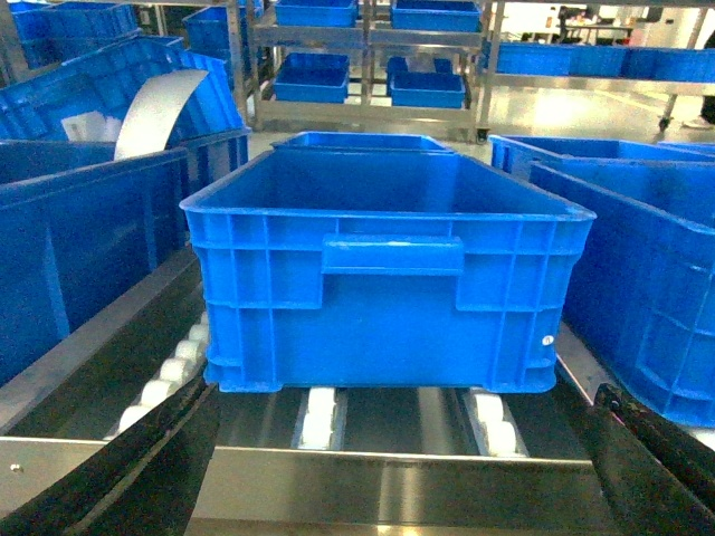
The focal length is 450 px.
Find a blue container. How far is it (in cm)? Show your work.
Position in the image: (385, 280)
Edges: (200, 262), (577, 262)
Apparent size = 577 − 200 = 377 px
Actual size ≈ 29.9 cm
Distance = focal length × actual size ÷ apparent size = 450 × 29.9 ÷ 377 = 35.7 cm
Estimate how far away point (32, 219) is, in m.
0.39
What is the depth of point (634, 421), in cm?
8.6
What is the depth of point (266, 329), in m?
0.38
